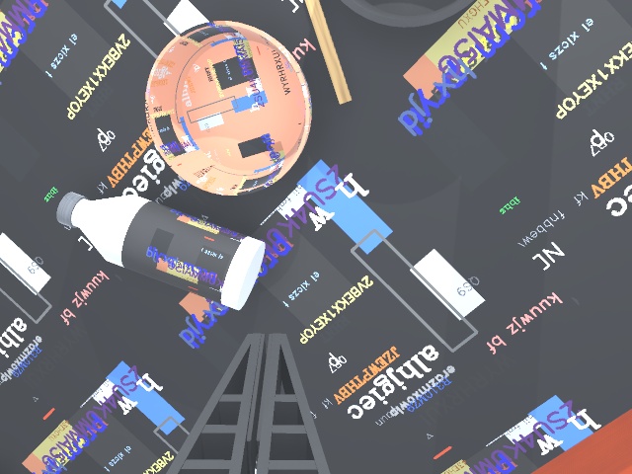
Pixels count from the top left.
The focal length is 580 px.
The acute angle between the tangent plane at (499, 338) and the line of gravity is 90°.
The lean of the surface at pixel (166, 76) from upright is 11°.
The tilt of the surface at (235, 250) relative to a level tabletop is 55°.
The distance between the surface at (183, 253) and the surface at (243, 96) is 0.14 metres.
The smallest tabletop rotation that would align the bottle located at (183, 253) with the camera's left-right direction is 18°.
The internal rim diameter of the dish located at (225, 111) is 0.13 metres.
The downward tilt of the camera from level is 70°.
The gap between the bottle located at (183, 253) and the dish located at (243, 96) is 0.03 metres.
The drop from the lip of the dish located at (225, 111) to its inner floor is 0.04 metres.
